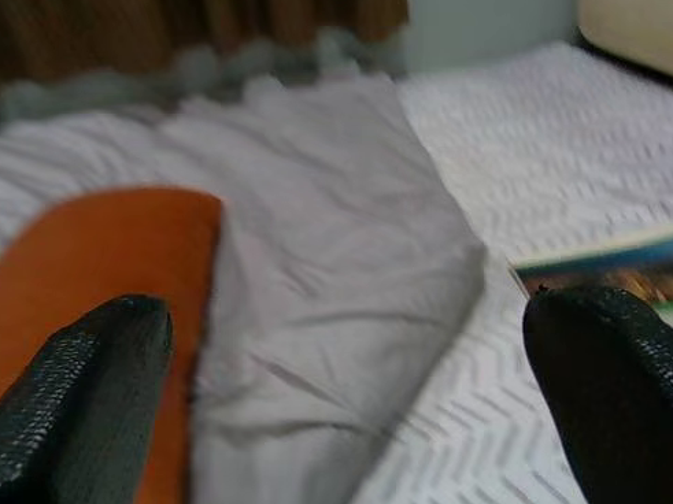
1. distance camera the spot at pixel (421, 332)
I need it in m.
~0.447 metres
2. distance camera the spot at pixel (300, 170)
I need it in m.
~0.775 metres
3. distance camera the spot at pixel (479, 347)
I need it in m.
~0.482 metres
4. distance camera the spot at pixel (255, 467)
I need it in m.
~0.349 metres
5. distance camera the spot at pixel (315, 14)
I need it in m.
~0.965 metres
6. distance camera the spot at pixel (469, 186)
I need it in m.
~0.722 metres
